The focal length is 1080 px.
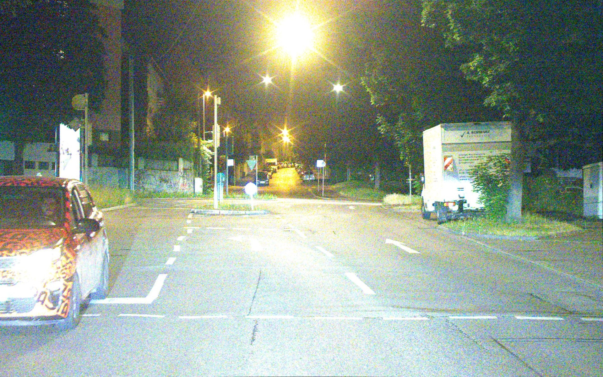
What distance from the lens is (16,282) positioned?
33.7 ft

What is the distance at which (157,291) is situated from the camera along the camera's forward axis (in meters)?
13.9

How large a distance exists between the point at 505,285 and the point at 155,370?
815 centimetres

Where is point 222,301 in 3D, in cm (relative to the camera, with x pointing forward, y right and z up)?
(1301, -93, -140)

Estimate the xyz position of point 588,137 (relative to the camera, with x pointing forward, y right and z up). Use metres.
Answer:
(54.00, 14.51, 2.34)

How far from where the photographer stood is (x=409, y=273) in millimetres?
16978

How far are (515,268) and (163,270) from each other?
5.88 m

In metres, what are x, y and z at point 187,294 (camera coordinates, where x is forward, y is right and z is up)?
(13.63, -1.43, -1.38)

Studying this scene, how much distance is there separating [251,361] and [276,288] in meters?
5.78

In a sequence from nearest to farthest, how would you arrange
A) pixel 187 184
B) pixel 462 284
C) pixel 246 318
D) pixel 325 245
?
pixel 246 318 < pixel 462 284 < pixel 325 245 < pixel 187 184

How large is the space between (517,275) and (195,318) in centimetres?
696

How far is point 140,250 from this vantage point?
67.8 ft

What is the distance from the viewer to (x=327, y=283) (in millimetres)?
15360

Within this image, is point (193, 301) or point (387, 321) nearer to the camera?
point (387, 321)

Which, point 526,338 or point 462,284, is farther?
point 462,284

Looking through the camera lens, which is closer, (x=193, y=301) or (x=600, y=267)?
(x=193, y=301)

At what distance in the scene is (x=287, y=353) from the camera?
924cm

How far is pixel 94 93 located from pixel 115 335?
41085 millimetres

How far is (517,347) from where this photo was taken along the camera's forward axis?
966 centimetres

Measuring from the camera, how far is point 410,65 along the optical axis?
43144 millimetres

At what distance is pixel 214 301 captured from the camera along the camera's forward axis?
511 inches

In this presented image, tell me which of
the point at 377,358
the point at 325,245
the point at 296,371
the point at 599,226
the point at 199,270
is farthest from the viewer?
the point at 599,226

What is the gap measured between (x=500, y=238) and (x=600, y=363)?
662 inches
